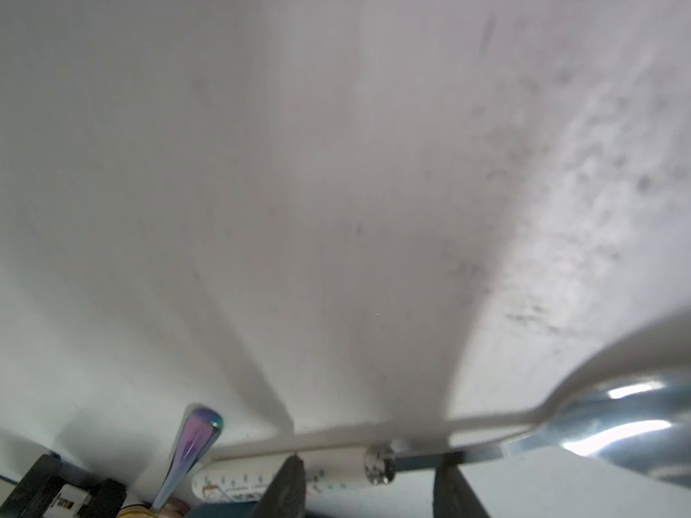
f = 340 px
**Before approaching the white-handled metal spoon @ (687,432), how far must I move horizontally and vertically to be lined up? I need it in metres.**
Move 0.058 m right and 0.040 m up to align with the white-handled metal spoon @ (687,432).

